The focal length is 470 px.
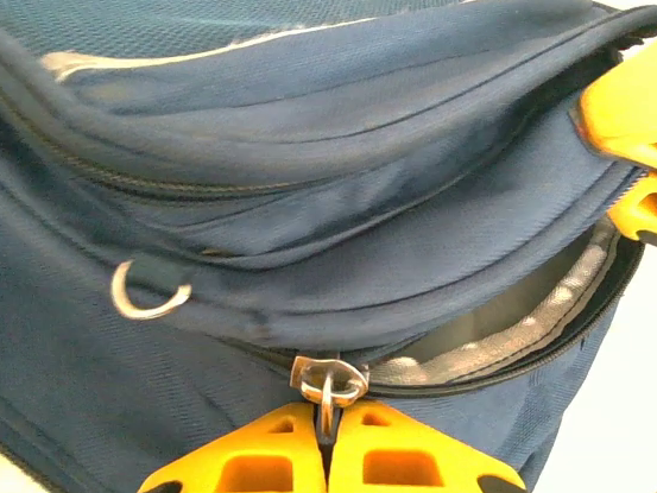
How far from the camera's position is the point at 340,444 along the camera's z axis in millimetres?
71

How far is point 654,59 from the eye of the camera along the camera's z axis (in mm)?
83

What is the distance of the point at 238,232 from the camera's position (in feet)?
0.280

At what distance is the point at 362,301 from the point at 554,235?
0.138 feet

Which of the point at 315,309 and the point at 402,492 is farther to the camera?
the point at 315,309

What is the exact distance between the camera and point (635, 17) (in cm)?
8.9

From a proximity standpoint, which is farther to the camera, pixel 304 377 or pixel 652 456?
pixel 652 456

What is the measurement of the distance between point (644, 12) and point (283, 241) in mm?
80

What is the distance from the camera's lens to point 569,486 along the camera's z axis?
11.85 inches

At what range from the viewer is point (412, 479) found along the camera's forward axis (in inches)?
2.83

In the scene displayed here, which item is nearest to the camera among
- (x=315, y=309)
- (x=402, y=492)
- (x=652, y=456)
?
(x=402, y=492)

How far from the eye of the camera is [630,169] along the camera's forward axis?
10.0cm

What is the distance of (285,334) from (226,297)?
0.013 metres

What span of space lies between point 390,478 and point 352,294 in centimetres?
3.1

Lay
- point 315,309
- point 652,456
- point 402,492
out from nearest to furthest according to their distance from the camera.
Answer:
point 402,492 < point 315,309 < point 652,456

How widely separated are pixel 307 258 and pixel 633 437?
374 millimetres

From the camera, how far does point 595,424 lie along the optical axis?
33.1cm

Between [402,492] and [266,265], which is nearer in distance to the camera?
[402,492]

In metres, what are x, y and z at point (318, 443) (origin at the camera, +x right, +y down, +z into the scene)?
(-0.002, 0.032, 0.074)

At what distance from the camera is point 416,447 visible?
7.0cm

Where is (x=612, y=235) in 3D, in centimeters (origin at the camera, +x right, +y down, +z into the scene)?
(7.7, -0.3, 12.7)

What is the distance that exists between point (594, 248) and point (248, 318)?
9.8cm

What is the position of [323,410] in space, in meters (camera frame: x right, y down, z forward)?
(-0.001, 0.028, 0.080)
